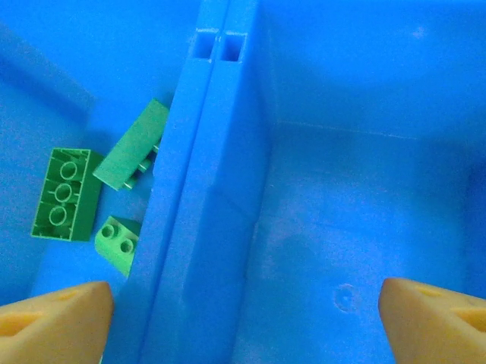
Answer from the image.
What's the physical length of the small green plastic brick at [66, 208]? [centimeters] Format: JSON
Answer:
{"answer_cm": 6.3}
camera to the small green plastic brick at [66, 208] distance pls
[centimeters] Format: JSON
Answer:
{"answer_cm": 20.1}
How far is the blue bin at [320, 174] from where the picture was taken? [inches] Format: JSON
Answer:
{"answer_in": 7.9}
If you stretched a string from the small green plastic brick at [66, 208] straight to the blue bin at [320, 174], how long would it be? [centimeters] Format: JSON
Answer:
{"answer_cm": 17.4}
